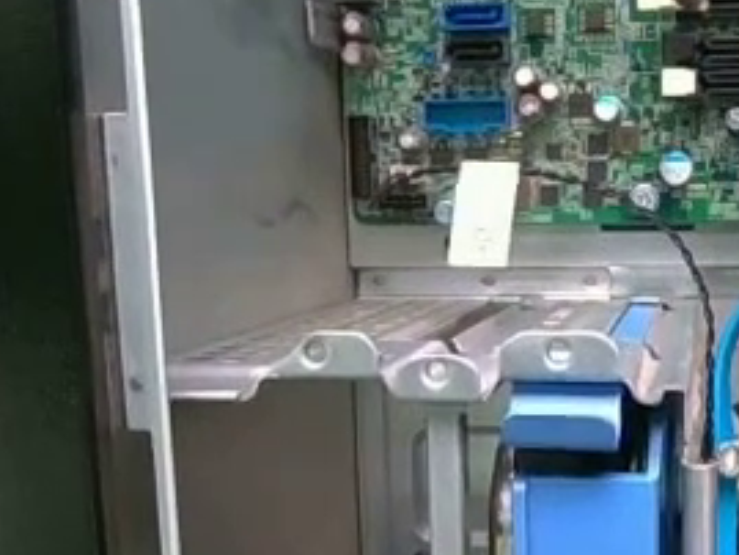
Question: Not the pixel distance, the real one: how far is the surface at (385, 243) from the disk at (589, 539)?
A) 0.166 metres
B) 0.113 metres
Answer: A

Question: Which is farther out, the surface at (526, 226) or the disk at (589, 539)?
A) the surface at (526, 226)
B) the disk at (589, 539)
Answer: A

Question: I'd like the distance from the camera to the surface at (59, 281).
A) 0.158 metres
B) 0.093 metres
Answer: A

Question: Tell which is farther away: the surface at (70, 281) or the surface at (385, 243).
A) the surface at (70, 281)
B) the surface at (385, 243)
Answer: B

Question: From the camera, how far is the surface at (4, 37)?
A) 0.539 metres
B) 0.291 metres
C) 0.157 metres
D) 0.084 metres
Answer: C

Question: How far back from the lens is the surface at (78, 201)?
A) 0.157 metres
B) 0.076 metres
C) 0.327 metres
D) 0.037 metres
Answer: A

Question: Estimate the camera's range to the surface at (34, 504).
A) 0.294 metres
B) 0.533 metres
C) 0.162 metres
D) 0.966 metres
Answer: C

